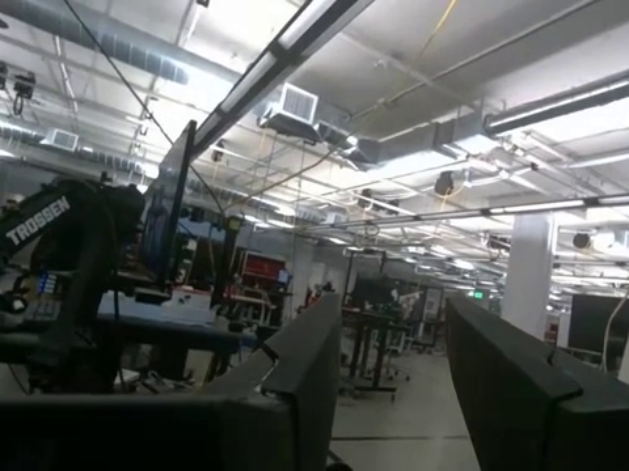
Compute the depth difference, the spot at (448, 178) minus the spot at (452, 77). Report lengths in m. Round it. 1.6 meters
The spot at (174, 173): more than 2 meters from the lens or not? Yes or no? No
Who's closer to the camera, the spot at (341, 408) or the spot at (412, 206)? The spot at (341, 408)
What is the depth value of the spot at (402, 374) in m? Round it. 5.4 meters
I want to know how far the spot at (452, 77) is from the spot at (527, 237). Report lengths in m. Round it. 2.3 meters
